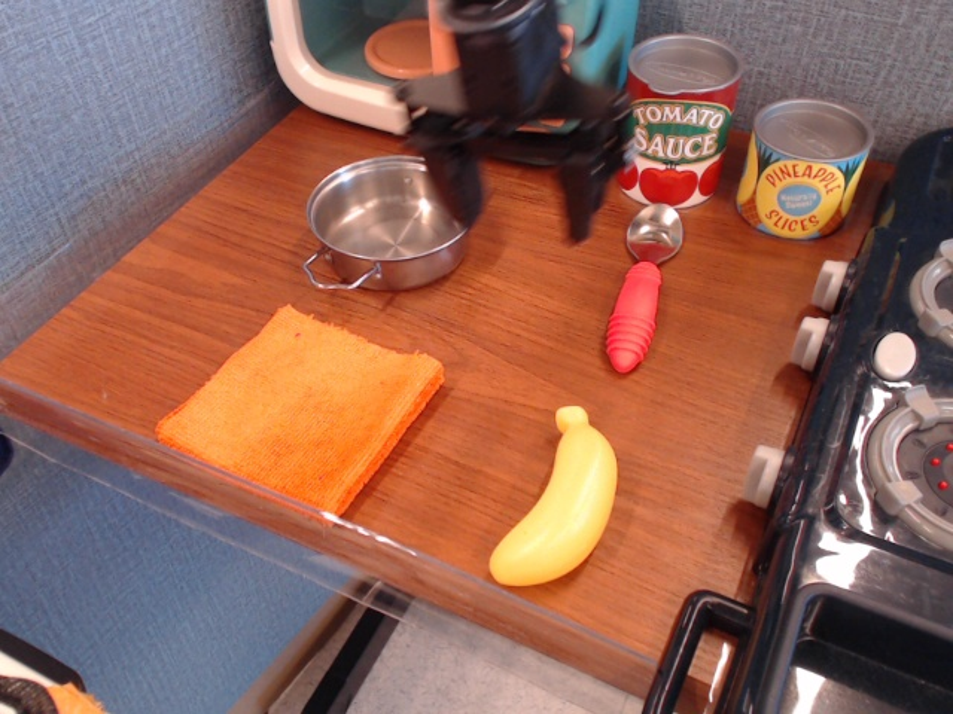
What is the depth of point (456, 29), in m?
0.324
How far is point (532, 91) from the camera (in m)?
0.349
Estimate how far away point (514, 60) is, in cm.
33.5
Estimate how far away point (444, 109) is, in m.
0.370
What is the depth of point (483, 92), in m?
0.353
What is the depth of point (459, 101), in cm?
36.8
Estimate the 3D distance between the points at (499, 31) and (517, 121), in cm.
4.3
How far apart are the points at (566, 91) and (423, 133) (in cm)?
6.4
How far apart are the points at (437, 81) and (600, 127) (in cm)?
7.4
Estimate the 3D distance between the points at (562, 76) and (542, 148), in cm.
2.9
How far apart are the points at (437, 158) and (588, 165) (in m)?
0.068
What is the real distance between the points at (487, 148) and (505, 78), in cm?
4.4
